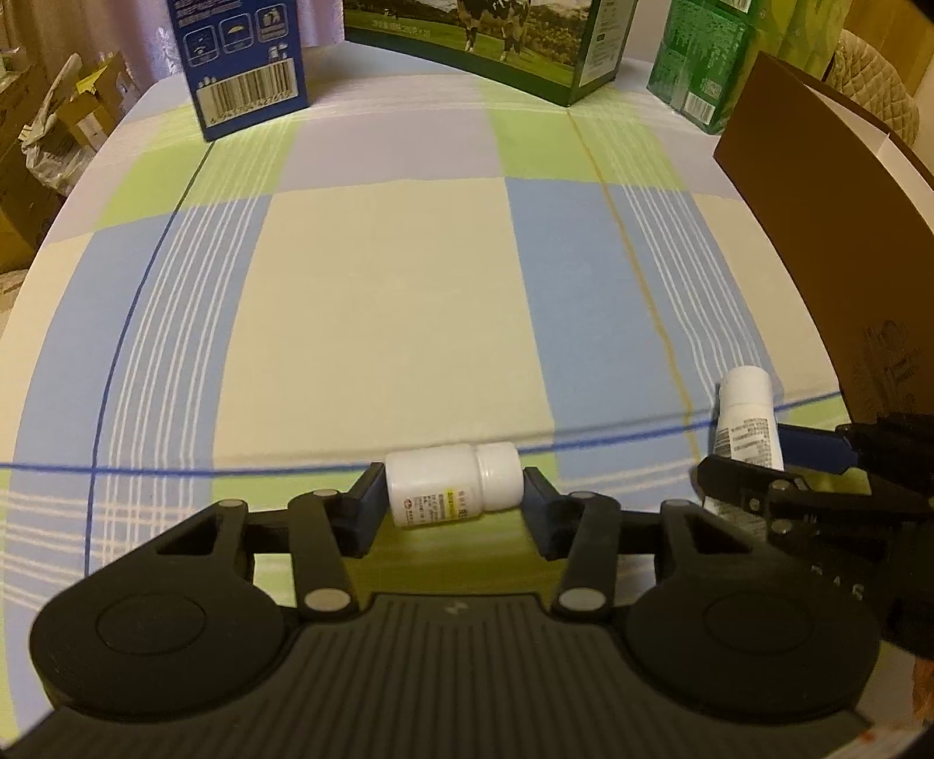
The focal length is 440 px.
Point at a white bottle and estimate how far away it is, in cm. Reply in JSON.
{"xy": [453, 483], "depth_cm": 14.1}
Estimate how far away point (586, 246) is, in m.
0.236
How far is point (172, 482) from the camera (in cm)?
15.8
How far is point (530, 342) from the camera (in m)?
0.202
